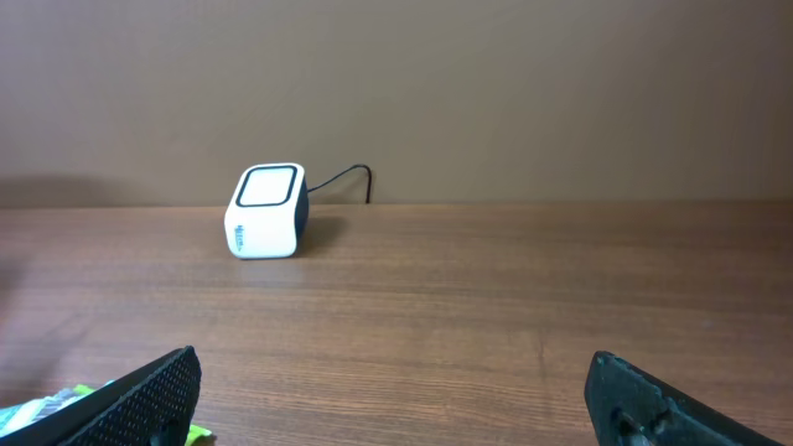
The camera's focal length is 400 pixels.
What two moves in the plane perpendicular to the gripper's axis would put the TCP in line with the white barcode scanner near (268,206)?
Left by 15.6 cm, then down by 11.7 cm.
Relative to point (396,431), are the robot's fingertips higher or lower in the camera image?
Higher.
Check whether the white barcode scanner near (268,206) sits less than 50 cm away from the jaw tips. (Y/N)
Y.
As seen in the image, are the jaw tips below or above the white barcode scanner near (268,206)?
Below.
